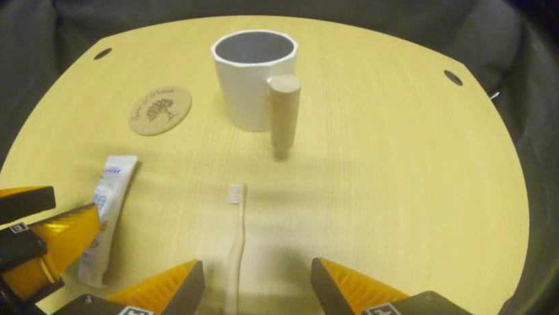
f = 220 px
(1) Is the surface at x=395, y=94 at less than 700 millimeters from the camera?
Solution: Yes.
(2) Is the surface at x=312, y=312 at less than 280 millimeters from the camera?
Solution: Yes.
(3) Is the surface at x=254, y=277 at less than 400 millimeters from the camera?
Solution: Yes.
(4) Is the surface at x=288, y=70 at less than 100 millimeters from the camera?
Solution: No.
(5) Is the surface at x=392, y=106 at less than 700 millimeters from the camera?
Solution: Yes.
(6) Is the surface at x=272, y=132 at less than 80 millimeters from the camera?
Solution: No.
